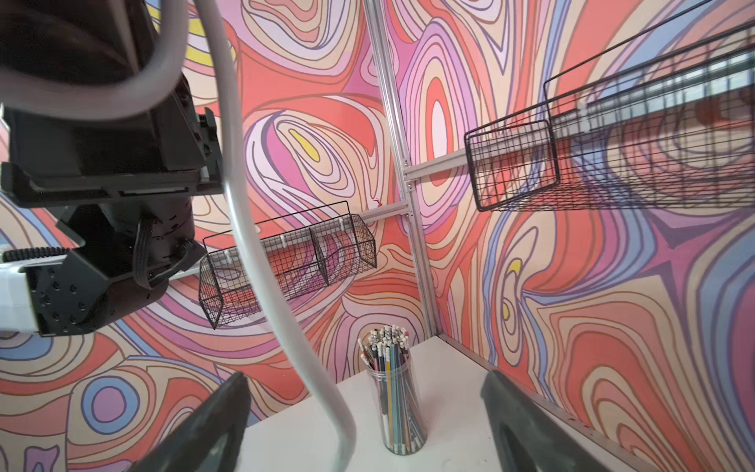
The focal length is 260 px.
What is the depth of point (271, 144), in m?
0.66
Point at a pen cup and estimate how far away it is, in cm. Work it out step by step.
Position in the image: (402, 425)
Edges: (377, 406), (418, 397)
Size in pixels = √((418 − 377)² + (406 − 397)²) = 42 px
Physical size ≈ 7.2 cm
Distance = focal length × physical size / size in pixels = 260 × 7.2 / 42 = 44.6 cm
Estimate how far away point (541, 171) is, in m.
0.44
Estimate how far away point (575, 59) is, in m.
0.36
